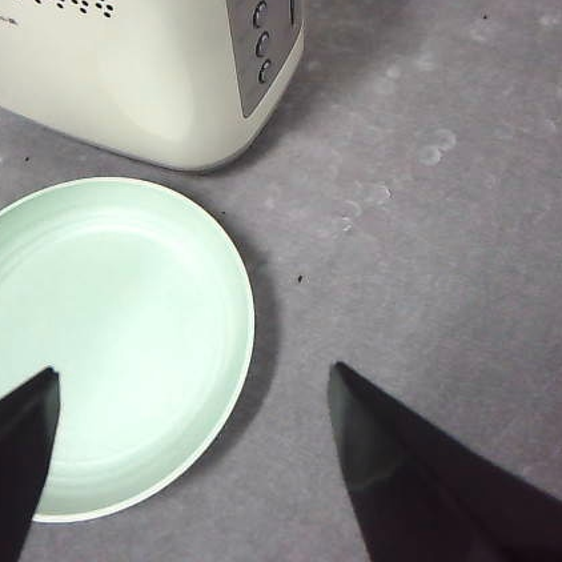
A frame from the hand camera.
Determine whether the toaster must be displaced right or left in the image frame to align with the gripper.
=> right
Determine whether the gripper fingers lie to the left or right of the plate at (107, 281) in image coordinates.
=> right
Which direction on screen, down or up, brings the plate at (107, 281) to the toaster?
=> up
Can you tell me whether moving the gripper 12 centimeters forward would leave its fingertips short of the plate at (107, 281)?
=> Yes.
